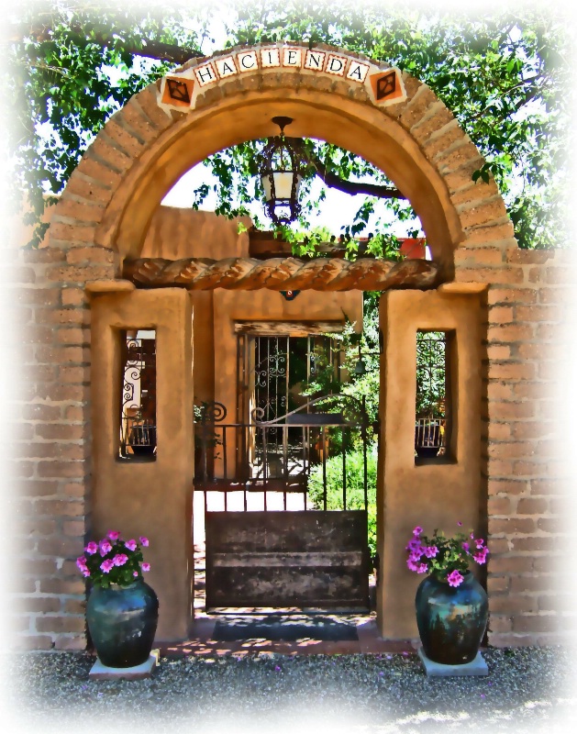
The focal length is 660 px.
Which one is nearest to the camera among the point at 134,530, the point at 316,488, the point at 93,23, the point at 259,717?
the point at 259,717

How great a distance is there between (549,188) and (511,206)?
376mm

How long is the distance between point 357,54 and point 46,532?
3.39 metres

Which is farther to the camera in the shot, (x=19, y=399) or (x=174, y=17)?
(x=174, y=17)

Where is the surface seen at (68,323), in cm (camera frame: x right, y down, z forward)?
(-131, -26, 391)

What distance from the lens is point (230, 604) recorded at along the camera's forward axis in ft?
15.0

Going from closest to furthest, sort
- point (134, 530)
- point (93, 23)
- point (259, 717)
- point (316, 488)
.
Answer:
1. point (259, 717)
2. point (134, 530)
3. point (93, 23)
4. point (316, 488)

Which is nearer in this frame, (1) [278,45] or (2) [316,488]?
(1) [278,45]

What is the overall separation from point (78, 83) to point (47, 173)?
0.74 m

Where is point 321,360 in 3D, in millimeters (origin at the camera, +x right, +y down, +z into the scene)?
(483, -101, 9609)

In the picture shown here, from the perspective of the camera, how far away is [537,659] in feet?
12.6

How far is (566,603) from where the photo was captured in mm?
3951

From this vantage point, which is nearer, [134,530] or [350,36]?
[134,530]

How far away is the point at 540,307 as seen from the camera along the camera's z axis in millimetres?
3914

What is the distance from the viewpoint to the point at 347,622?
178 inches

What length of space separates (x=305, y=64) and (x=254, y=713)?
142 inches

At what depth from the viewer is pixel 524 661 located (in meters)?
3.83

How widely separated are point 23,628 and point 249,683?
1397 millimetres

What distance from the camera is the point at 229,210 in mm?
7527

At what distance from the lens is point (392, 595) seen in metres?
4.15

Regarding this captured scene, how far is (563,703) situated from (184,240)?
7879mm

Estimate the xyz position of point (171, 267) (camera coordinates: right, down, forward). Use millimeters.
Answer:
(-743, -630, 4160)

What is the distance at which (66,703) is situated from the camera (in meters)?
3.46
